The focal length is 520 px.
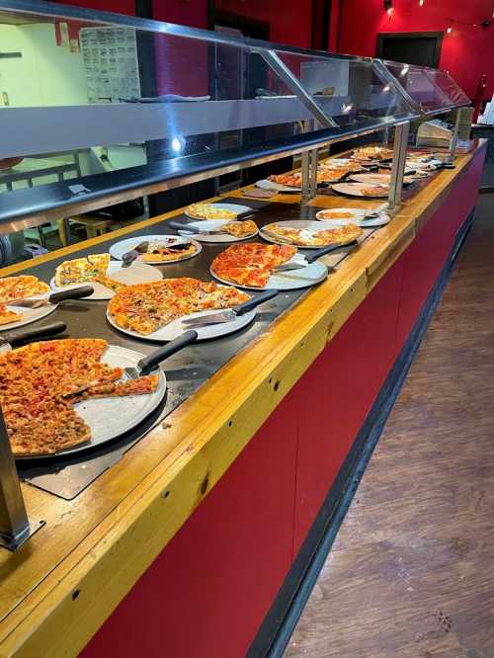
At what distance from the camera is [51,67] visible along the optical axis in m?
1.21

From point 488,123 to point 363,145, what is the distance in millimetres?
4335

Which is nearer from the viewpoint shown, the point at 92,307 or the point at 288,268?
the point at 92,307

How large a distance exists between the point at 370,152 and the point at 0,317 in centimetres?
351

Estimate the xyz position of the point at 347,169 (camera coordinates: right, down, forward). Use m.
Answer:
(0.65, -1.04, 3.38)

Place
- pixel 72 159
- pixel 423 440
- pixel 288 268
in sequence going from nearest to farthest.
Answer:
pixel 72 159
pixel 288 268
pixel 423 440

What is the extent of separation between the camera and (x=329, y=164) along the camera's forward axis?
3592 mm

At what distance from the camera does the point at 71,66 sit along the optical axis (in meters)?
1.21

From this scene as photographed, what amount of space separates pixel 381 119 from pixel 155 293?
52.3 inches

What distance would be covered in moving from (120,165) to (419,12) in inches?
371

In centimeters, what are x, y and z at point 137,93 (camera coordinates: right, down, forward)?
(-26, -57, 125)

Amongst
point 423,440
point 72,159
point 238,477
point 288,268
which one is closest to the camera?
point 72,159

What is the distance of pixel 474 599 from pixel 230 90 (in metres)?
1.84

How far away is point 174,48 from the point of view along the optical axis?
58.6 inches

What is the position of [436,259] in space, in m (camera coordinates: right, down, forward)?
(1.28, -0.47, 3.50)

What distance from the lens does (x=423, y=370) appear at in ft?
9.80

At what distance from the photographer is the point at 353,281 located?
1.66m

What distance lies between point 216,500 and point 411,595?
1.02m

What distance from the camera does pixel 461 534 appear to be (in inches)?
75.3

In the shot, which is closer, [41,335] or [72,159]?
[72,159]

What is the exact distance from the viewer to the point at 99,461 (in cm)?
84

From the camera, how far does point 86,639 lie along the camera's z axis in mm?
682
